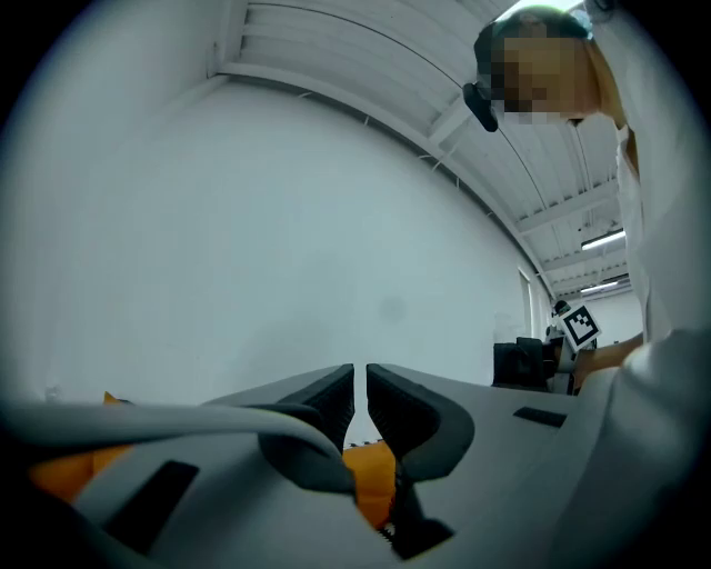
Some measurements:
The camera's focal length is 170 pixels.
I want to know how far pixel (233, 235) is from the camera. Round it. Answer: 53 centimetres.
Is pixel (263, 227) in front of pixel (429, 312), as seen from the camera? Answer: Yes.
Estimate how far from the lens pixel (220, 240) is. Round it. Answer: 50 centimetres.
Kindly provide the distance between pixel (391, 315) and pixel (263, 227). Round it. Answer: 66 centimetres.
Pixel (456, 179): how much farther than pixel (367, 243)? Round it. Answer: 56 centimetres.
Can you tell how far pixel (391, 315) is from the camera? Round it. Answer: 75 centimetres.
